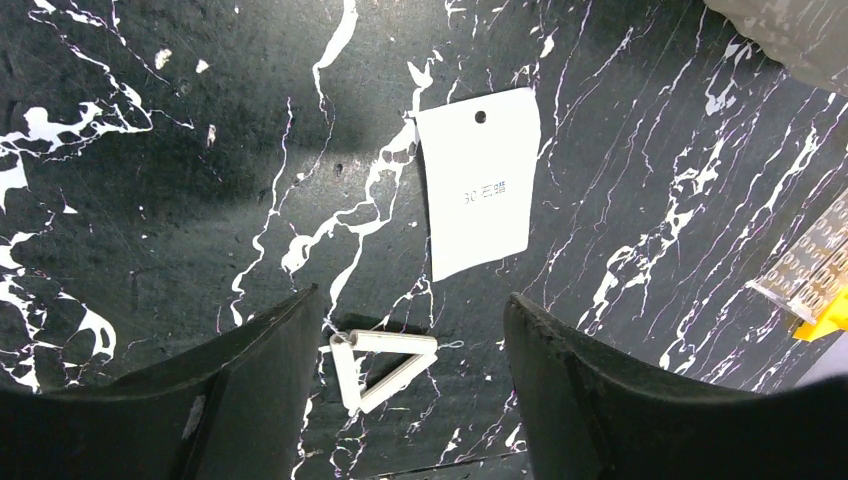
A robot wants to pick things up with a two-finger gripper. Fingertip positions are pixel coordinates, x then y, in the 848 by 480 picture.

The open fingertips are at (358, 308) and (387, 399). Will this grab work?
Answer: Yes

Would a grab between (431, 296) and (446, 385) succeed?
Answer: No

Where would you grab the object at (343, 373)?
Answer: [[326, 320], [397, 395]]

